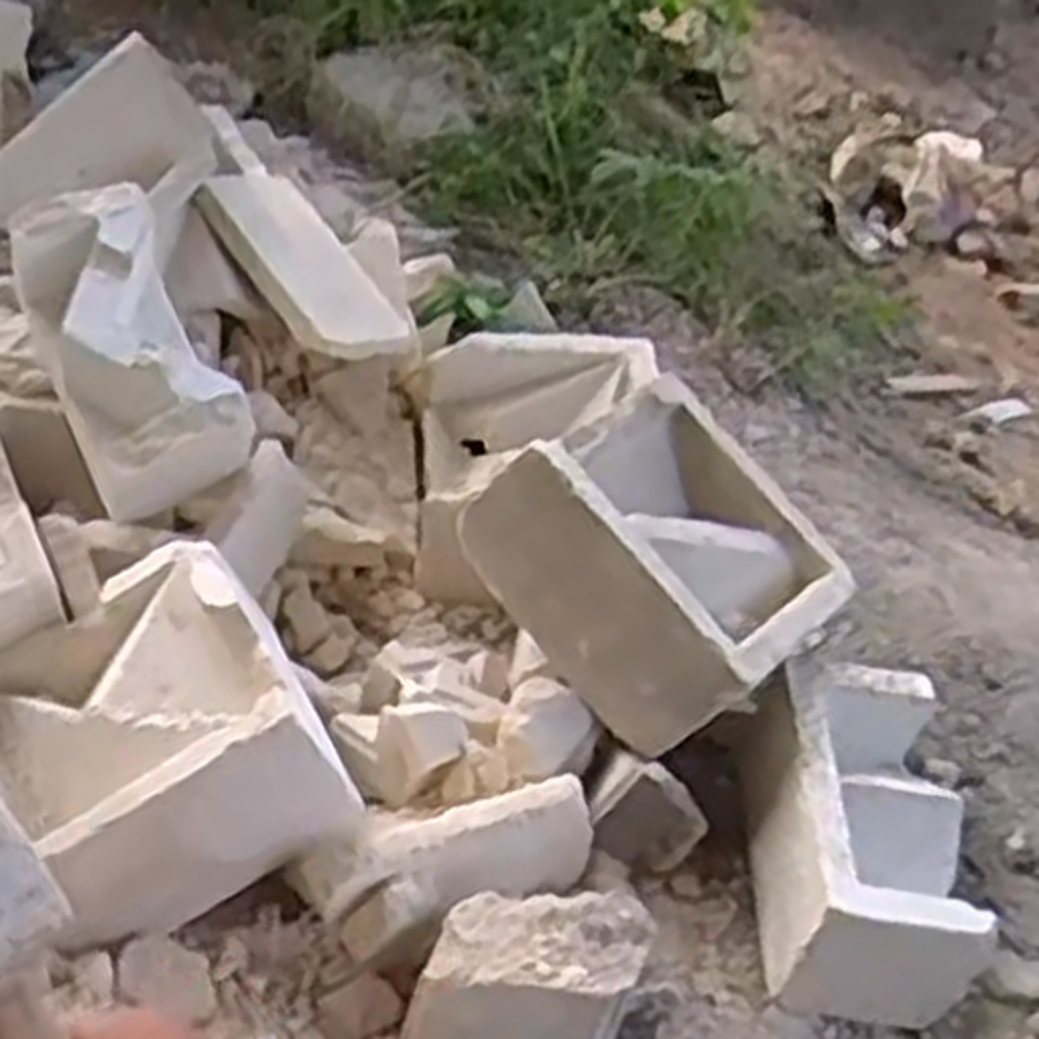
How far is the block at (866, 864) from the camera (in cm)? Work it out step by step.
Opposite edges: (843, 665), (890, 1026)
True size: about 22.4 cm
Apparent size = sqrt((890 - 843)^2 + (1026 - 665)^2) = 364 px
Focal length: about 1490 px
Depth = focal length * true size / apparent size = 1490 * 22.4 / 364 = 91.7 cm
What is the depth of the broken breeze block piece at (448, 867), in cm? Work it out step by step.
Opposite edges: (326, 923), (588, 806)
True size: about 16.8 cm
Apparent size = sqrt((588 - 326)^2 + (923 - 806)^2) = 287 px
Depth = focal length * true size / apparent size = 1490 * 16.8 / 287 = 87.2 cm
